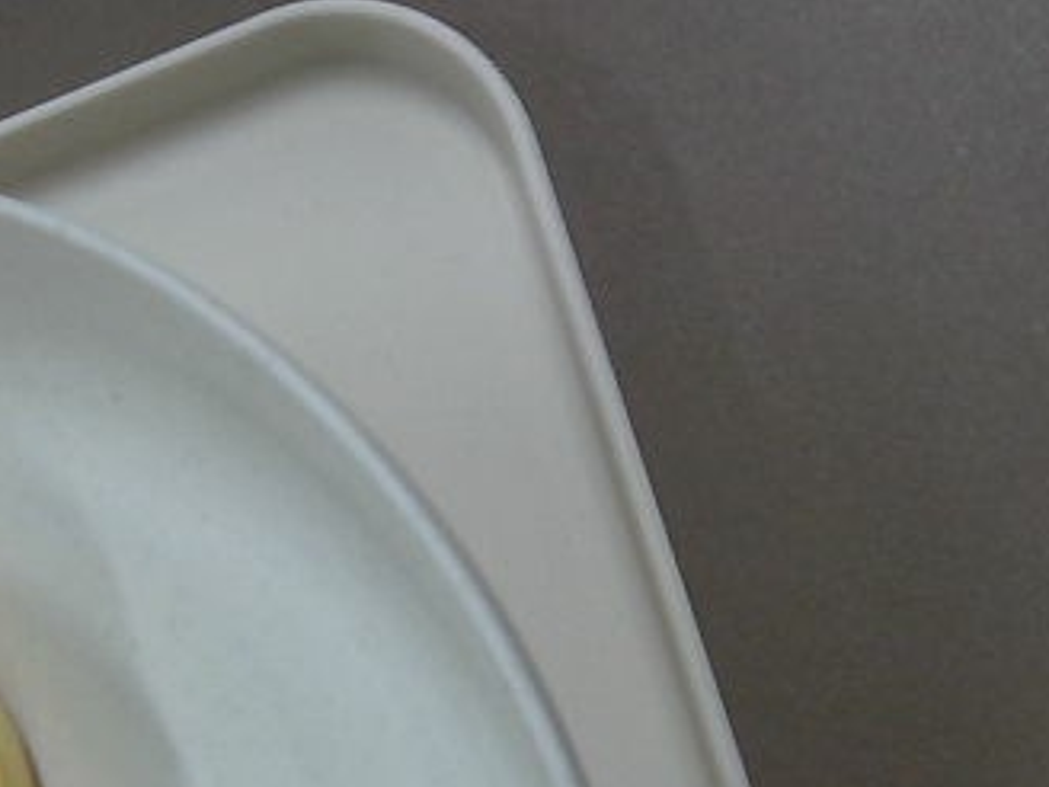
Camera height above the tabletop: 22.0 centimetres.
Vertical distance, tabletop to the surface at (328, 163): 0.0 centimetres.
